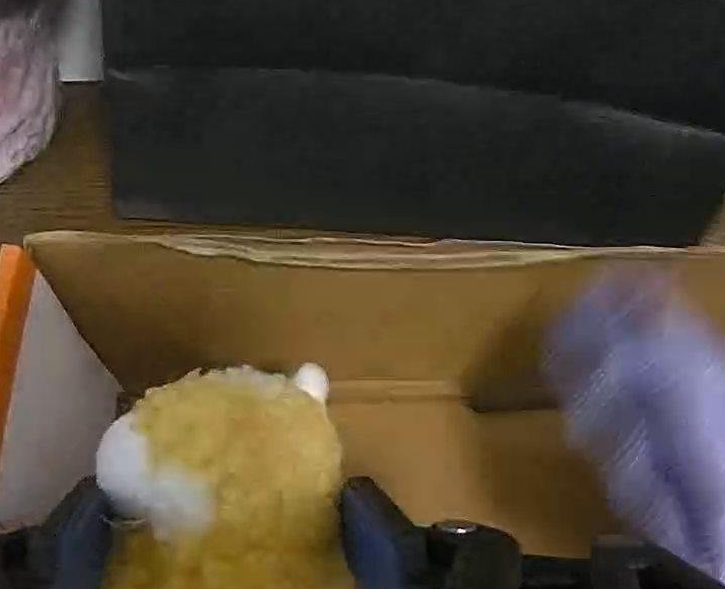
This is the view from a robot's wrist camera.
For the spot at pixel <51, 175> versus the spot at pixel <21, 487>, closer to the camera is the spot at pixel <21, 487>.
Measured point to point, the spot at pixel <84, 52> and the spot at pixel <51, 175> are 6.3 centimeters apart.
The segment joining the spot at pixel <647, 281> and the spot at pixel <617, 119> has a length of 8.7 centimeters.
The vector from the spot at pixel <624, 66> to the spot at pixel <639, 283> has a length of 9.1 centimeters.
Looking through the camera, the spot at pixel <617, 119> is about 27.1 centimeters away.
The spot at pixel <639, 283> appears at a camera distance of 21.0 centimeters.
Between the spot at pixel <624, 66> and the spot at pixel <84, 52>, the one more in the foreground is the spot at pixel <624, 66>.
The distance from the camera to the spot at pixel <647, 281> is 21.1 centimeters.
